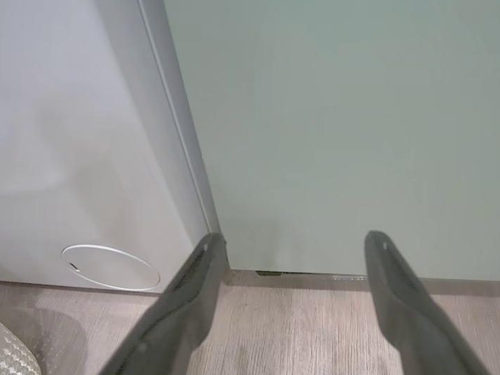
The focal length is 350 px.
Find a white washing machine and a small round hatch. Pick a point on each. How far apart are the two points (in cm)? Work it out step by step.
White washing machine: pixel (24, 179), depth ≈ 30.3 cm
Small round hatch: pixel (105, 265), depth ≈ 42.1 cm
Offset in the image plane ≈ 9.5 cm
Depth offset = 42.1 − 30.3 = 11.8 cm
Total distance = √(offset in the image plane² + depth offset²) = √(9.5² + 11.8²) = 15.1 cm
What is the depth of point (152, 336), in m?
0.071
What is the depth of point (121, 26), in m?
0.206
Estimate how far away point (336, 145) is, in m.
0.273
